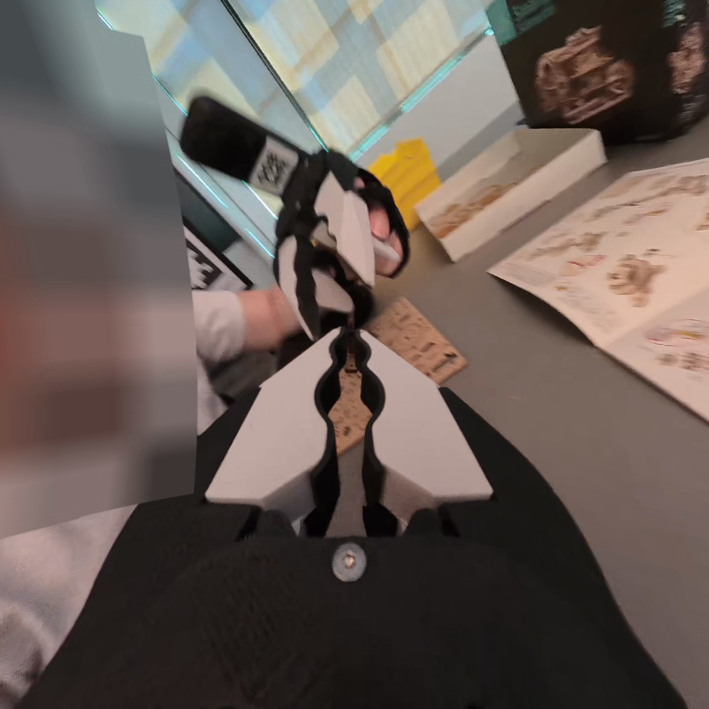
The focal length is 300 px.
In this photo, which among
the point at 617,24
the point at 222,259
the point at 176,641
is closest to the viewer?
the point at 176,641

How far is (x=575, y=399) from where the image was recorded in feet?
0.569

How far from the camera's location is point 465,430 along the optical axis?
0.080 metres

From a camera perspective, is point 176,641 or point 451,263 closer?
point 176,641

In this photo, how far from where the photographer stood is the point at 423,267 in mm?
405

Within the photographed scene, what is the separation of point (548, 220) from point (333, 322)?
11.34 inches

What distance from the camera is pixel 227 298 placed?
1.510ft

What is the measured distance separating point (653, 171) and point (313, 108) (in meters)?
2.776

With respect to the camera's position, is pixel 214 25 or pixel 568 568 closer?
pixel 568 568

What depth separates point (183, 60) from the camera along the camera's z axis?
212.7 cm

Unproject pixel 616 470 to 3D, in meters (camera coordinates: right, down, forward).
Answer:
(0.125, 0.055, 0.142)

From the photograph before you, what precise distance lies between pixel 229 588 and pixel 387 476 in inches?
1.42

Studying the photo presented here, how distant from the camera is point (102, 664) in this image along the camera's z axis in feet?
0.131

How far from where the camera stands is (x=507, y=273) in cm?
27.7

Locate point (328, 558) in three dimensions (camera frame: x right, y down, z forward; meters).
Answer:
(-0.004, 0.035, 0.051)

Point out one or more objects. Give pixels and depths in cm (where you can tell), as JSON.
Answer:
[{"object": "larger folded instruction sheet", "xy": [613, 269], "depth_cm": 19.4}, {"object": "white box", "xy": [510, 192]}]

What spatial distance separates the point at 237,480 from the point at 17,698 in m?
0.278

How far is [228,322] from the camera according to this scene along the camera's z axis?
452 millimetres
